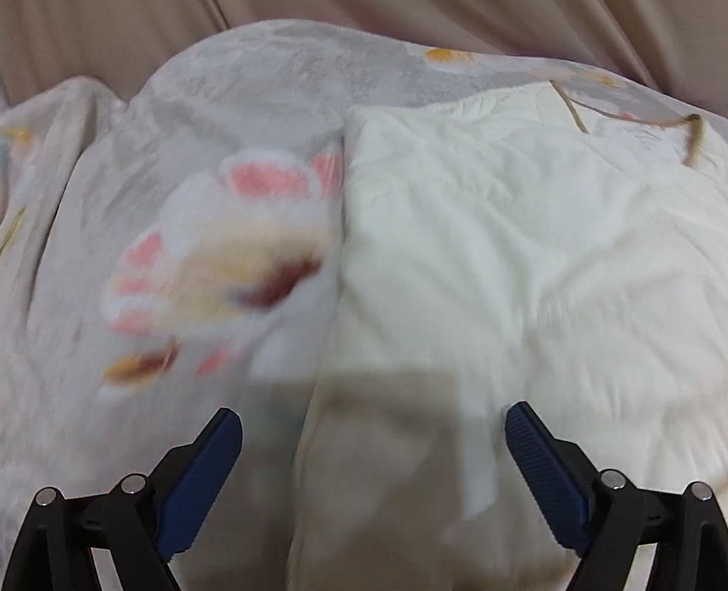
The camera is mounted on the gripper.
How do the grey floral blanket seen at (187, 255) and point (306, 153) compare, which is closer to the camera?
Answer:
grey floral blanket seen at (187, 255)
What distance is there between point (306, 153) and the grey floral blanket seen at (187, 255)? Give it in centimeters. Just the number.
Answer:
11.7
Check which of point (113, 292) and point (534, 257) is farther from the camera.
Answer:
point (113, 292)
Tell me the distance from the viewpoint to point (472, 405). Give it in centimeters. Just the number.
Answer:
11.9
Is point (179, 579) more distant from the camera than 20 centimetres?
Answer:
no
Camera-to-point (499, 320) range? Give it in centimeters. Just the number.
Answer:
13.8
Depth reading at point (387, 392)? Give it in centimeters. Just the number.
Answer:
12.4
